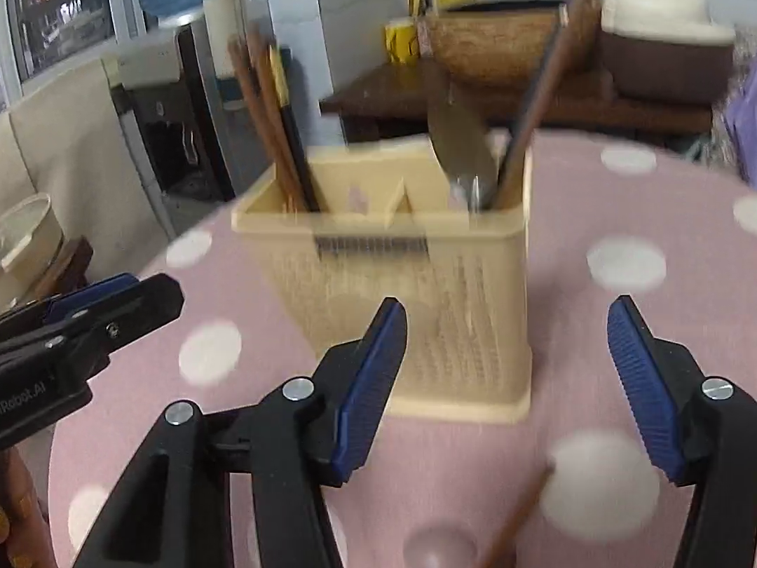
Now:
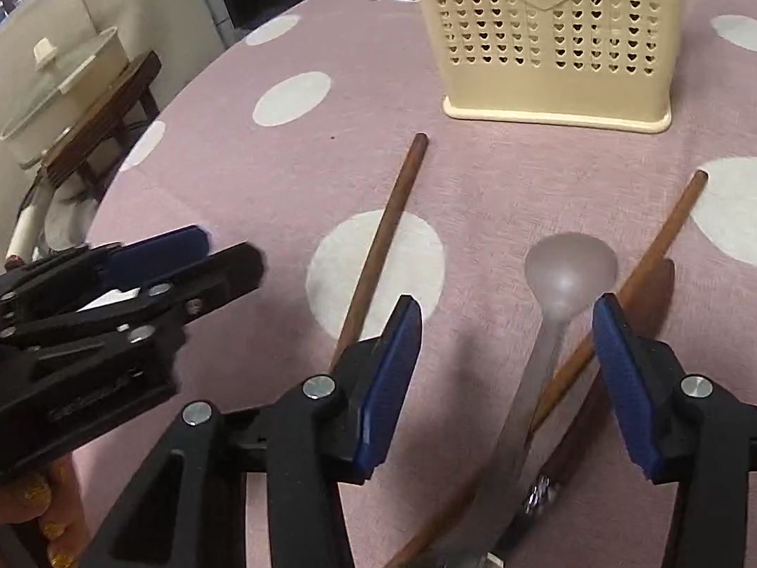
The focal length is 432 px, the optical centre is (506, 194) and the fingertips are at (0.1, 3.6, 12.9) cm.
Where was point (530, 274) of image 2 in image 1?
[406, 558]
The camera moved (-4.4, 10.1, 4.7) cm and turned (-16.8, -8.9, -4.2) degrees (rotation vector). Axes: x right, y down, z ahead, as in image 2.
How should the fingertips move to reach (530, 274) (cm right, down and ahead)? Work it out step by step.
Same point in image 1: (406, 558)
Lens distortion: too large to triangulate
Depth by eye ~ 17.6 cm
Right of the camera = (x - centre x) * depth / focal length = (530 - 506) * 17.6 / 432 = 1.0 cm
Down from the camera = (y - centre y) * depth / focal length = (274 - 194) * 17.6 / 432 = 3.3 cm
Offset = (right, down, depth) - fingertips = (1.0, 3.3, 17.6) - (0.1, 3.6, 12.9) = (0.9, -0.3, 4.7) cm
Between the fingers? no
